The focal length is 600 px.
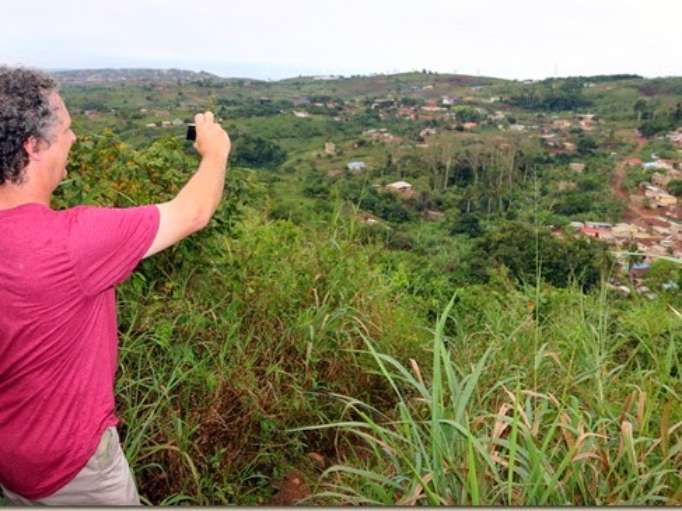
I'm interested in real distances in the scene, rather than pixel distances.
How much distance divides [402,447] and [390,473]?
0.24ft

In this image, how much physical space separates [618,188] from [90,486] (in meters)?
11.4

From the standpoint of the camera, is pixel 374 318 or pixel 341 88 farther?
pixel 341 88

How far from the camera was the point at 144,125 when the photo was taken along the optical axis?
3.75 m

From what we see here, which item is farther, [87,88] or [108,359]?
[87,88]

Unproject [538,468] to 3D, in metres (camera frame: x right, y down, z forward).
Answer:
(0.40, 0.43, 1.21)

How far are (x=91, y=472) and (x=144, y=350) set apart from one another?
0.77 m

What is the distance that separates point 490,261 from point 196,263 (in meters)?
5.20

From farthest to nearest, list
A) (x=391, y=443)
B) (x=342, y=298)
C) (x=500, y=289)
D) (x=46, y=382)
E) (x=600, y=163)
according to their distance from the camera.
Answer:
(x=600, y=163)
(x=500, y=289)
(x=342, y=298)
(x=391, y=443)
(x=46, y=382)

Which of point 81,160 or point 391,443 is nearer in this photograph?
point 391,443

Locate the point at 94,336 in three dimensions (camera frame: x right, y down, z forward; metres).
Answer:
(-0.47, 0.16, 1.15)

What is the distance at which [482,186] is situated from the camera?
13.2m

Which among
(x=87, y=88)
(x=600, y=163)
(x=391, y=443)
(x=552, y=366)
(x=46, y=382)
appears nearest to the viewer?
(x=46, y=382)

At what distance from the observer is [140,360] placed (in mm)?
1890

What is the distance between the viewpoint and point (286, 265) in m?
2.53

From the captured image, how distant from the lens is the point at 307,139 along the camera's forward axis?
2344cm

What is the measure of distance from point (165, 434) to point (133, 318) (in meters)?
0.38

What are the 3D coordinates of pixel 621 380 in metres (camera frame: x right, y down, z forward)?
(0.94, 0.42, 2.00)

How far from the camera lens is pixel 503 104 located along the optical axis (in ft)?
105

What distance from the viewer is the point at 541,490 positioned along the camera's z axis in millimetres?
1219

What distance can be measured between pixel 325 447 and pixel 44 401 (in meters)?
1.19

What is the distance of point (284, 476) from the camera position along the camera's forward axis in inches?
77.7

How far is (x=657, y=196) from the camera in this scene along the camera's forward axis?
25.7 ft
